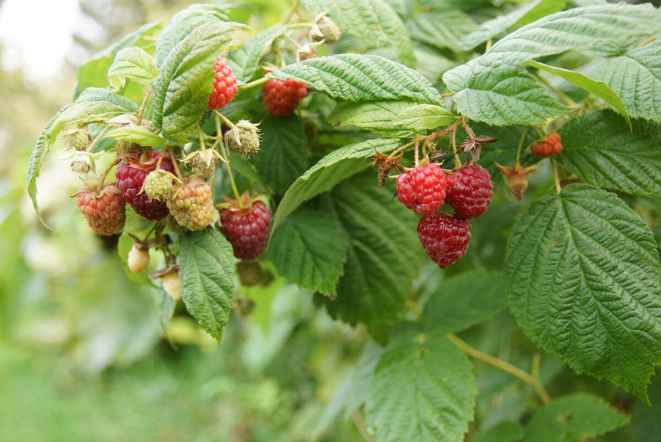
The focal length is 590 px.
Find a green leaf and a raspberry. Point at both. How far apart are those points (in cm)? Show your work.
Green leaf: pixel (361, 79), depth ≈ 21.4 cm
Raspberry: pixel (136, 180), depth ≈ 20.7 cm
Offset in the image plane ≈ 8.7 cm
Depth offset = 21.4 − 20.7 = 0.7 cm
Straight-line distance = √(offset in the image plane² + depth offset²) = √(8.7² + 0.7²) = 8.7 cm
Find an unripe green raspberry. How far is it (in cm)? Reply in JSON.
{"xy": [193, 205], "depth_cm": 20.5}
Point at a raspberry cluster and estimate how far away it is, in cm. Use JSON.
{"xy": [440, 192], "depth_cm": 20.0}
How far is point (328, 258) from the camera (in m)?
0.259
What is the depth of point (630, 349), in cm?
20.5
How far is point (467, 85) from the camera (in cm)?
21.1
